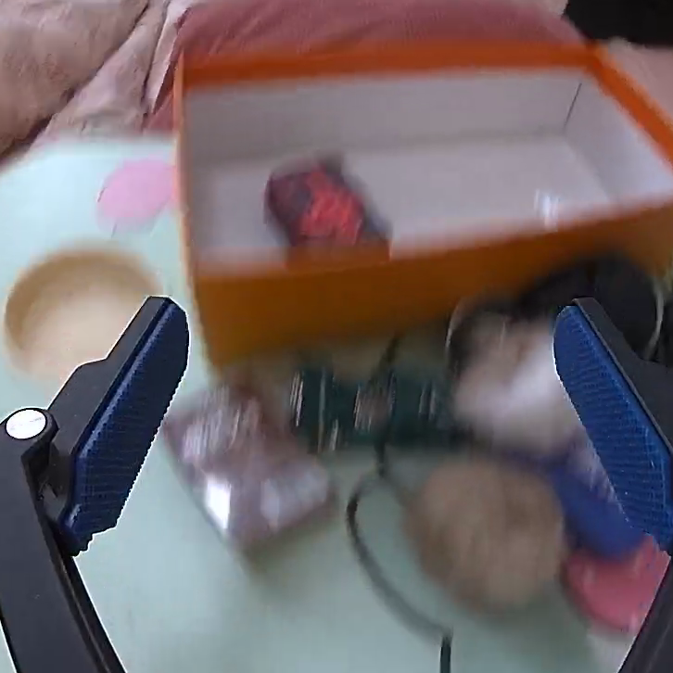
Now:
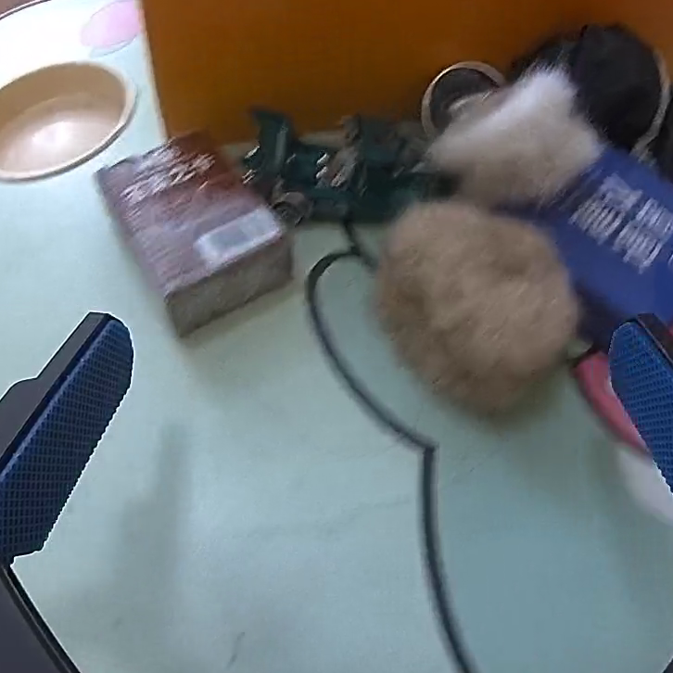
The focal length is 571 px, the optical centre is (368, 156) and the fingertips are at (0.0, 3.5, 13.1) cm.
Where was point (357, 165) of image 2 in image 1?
[390, 415]
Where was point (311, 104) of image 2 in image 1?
[343, 332]
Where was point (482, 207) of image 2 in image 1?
[495, 457]
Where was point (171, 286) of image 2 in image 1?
[239, 538]
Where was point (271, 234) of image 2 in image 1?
[323, 492]
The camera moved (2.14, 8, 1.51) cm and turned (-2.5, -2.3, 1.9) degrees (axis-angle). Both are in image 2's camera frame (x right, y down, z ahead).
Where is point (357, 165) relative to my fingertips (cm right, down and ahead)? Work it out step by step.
Same point in image 1: (390, 415)
Lens distortion: too large to triangulate
Depth by eye ≈ 17.2 cm
Right of the camera = (x - centre x) × depth / focal length = (357 - 368) × 17.2 / 571 = -0.3 cm
Down from the camera = (y - centre y) × depth / focal length = (165 - 156) × 17.2 / 571 = 0.3 cm
Offset = (right, down, depth) - fingertips = (-0.3, 0.3, 17.2) - (0.0, 3.5, 13.1) = (-0.3, -3.2, 4.1) cm
Is that point where the fingertips would close? no
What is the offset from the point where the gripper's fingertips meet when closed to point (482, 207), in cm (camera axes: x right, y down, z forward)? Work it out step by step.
Same point in image 1: (495, 457)
Lens distortion: too large to triangulate
Depth by eye ≈ 16.1 cm
Right of the camera = (x - centre x) × depth / focal length = (482 - 368) × 16.1 / 571 = 3.2 cm
Down from the camera = (y - centre y) × depth / focal length = (207 - 156) × 16.1 / 571 = 1.4 cm
Offset = (right, down, depth) - fingertips = (3.2, 1.4, 16.1) - (0.0, 3.5, 13.1) = (3.2, -2.1, 3.0) cm
Is that point where the fingertips would close? no
